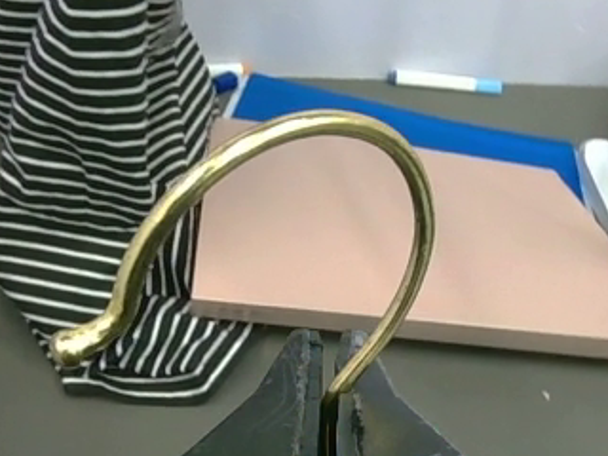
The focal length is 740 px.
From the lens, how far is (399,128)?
0.683 m

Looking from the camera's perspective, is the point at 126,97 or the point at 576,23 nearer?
the point at 126,97

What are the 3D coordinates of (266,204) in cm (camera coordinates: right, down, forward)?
(-2.5, -1.6, 50.8)

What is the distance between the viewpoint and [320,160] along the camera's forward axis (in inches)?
22.78

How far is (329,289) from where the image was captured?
44.9cm

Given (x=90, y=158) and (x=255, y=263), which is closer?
(x=90, y=158)

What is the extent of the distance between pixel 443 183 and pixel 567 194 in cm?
11.2

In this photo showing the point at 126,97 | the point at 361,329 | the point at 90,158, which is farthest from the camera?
the point at 361,329

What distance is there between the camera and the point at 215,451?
0.086m

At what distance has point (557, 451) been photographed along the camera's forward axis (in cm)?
42.8

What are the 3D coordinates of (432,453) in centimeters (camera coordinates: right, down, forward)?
(1.5, 2.6, 8.4)

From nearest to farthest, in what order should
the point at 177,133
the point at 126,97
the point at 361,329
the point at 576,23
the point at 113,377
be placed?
1. the point at 126,97
2. the point at 113,377
3. the point at 361,329
4. the point at 177,133
5. the point at 576,23

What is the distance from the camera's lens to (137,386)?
41.3cm

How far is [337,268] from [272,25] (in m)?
0.321

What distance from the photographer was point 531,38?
778mm

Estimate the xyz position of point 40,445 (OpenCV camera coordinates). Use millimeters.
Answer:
(-135, 112, 381)

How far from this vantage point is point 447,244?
0.509 meters

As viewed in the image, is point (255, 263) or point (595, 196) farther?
point (595, 196)

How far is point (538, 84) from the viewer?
0.816 meters

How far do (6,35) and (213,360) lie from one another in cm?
21.1

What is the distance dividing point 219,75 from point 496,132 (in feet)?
0.874

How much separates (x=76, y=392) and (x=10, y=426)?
1.50 inches

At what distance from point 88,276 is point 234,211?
0.120 m
